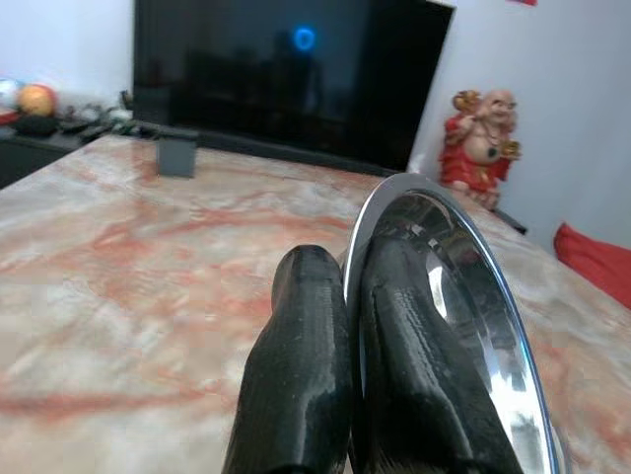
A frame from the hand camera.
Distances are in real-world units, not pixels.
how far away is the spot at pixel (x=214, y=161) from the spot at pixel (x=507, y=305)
Around 0.75 metres.
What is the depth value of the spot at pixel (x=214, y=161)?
Around 0.84 metres.
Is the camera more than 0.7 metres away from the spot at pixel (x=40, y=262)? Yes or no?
No.
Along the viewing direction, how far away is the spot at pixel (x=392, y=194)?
Around 0.13 metres.
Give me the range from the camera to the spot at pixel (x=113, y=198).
Around 0.57 metres.
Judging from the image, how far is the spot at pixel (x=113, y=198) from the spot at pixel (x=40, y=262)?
Around 0.19 metres.
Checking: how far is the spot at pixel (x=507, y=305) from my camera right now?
Around 0.19 metres.
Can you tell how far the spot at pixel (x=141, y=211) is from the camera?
Around 0.55 metres.
